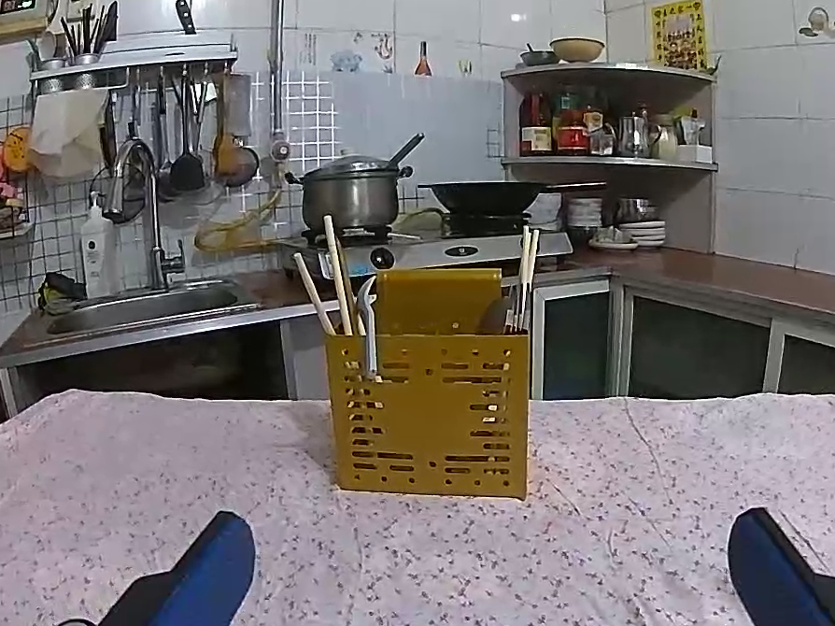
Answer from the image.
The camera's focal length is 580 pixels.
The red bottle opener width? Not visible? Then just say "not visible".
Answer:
not visible
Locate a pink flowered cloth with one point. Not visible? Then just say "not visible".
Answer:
x=580, y=601
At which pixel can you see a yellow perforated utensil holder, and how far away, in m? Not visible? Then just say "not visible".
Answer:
x=431, y=412, 0.423m
